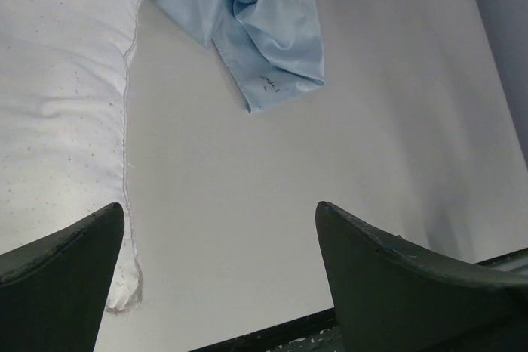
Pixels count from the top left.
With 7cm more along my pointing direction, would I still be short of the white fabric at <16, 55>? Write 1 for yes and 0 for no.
1

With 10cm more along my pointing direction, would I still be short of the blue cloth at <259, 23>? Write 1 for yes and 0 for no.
1

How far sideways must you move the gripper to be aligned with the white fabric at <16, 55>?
Around 14.3cm left.

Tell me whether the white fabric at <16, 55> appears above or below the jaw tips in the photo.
In the photo, the white fabric at <16, 55> is above the jaw tips.

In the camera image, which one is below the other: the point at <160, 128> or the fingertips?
The fingertips appear below the point at <160, 128> in the camera image.

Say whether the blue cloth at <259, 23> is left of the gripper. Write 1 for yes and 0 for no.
0

